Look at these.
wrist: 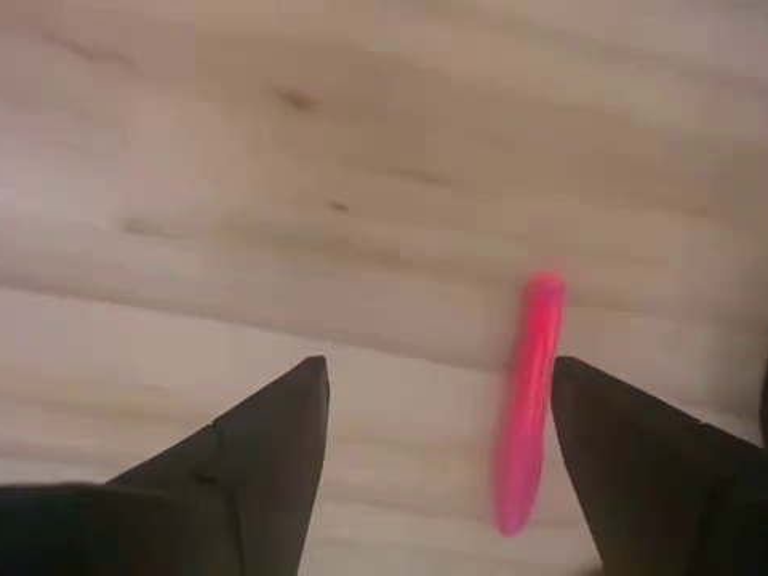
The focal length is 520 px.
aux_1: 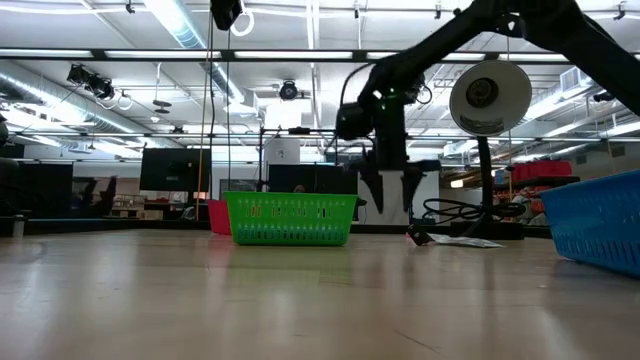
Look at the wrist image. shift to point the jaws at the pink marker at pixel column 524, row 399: right by 3 cm, then down by 3 cm
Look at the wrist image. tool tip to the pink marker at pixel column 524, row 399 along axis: 4 cm
